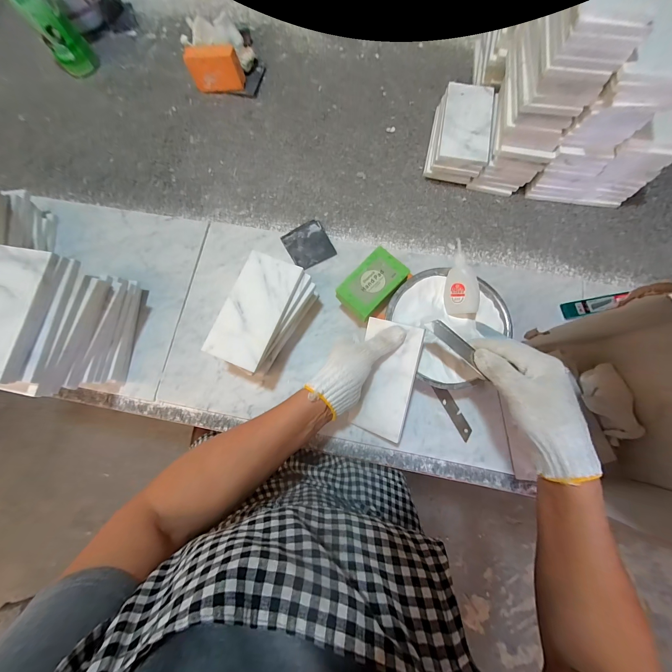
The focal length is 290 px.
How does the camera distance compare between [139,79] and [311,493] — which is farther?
[139,79]

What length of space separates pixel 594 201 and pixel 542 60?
0.255 m

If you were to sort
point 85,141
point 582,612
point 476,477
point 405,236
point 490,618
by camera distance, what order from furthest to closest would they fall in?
1. point 490,618
2. point 85,141
3. point 405,236
4. point 476,477
5. point 582,612

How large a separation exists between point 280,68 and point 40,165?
1.676ft

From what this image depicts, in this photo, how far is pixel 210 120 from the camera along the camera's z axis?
56.6 cm

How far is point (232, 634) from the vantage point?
0.177 meters

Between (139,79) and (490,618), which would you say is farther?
(490,618)

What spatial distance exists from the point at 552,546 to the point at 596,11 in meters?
0.543

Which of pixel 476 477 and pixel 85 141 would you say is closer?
pixel 476 477

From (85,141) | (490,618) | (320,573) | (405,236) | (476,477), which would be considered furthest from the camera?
(490,618)

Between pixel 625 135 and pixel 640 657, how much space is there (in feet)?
1.902

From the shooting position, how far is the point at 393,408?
36.8 cm

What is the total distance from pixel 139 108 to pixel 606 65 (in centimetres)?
75.7

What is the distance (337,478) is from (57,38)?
37.05 inches

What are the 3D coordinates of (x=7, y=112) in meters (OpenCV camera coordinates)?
(-0.674, -0.459, 0.589)

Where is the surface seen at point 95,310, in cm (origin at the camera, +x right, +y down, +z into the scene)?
(-31.3, -3.4, 37.4)

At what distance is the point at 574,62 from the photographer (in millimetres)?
330

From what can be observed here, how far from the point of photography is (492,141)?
46.7 centimetres

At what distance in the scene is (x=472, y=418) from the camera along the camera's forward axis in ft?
1.336

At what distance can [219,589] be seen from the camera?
0.166 m

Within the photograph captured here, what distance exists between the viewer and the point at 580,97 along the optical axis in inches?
14.57

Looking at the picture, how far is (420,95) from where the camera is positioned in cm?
56.0

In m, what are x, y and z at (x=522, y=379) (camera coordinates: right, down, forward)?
(0.184, 0.043, 0.283)
